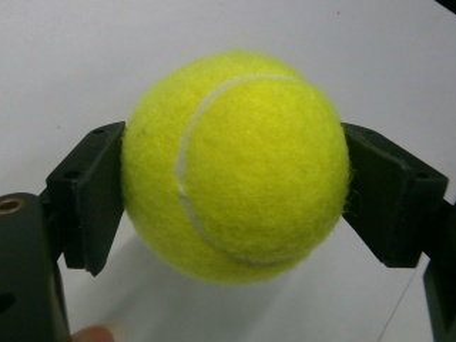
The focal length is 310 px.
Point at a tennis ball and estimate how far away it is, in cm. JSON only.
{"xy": [235, 151], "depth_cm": 7.9}
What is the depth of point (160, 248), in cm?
9.3
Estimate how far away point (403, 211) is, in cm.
7.9
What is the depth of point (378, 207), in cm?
8.7
